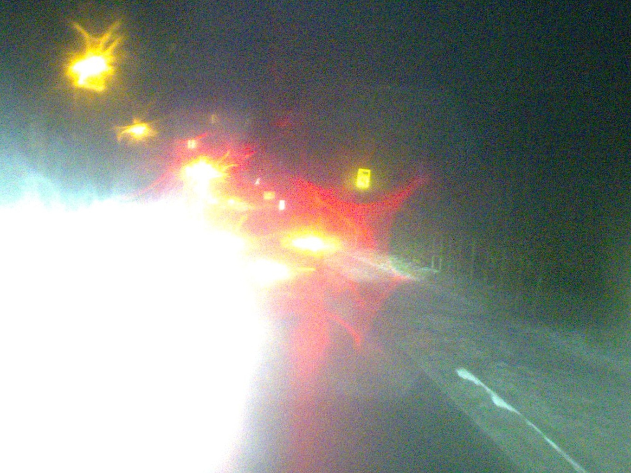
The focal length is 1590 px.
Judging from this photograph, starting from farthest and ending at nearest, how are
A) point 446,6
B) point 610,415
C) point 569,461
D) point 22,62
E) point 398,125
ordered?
1. point 398,125
2. point 22,62
3. point 446,6
4. point 610,415
5. point 569,461

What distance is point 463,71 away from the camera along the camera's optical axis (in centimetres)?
4078

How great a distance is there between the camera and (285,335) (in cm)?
2434

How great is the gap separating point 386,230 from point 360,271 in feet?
103

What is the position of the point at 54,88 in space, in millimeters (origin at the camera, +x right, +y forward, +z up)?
(-7891, 47914, 4430)

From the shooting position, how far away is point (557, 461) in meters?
9.58

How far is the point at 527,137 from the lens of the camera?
4121cm

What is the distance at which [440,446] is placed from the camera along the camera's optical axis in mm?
10568

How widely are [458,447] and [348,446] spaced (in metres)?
0.73

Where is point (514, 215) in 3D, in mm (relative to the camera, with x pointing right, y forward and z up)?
(5197, 41555, 546)

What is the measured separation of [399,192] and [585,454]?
46.1 metres

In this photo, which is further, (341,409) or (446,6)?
(446,6)

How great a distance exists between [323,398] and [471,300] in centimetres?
1455

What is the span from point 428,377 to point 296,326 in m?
9.67

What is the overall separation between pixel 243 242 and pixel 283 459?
1481 centimetres

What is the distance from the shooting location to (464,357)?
16.6m

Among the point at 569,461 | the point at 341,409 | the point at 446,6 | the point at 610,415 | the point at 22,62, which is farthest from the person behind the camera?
the point at 22,62

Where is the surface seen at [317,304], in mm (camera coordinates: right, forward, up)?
(27, 24332, -1040)

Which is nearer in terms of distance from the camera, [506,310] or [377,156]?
[506,310]

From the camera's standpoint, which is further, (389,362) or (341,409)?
(389,362)

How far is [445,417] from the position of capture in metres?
12.3

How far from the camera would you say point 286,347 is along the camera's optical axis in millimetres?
24298

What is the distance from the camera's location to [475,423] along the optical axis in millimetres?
11838
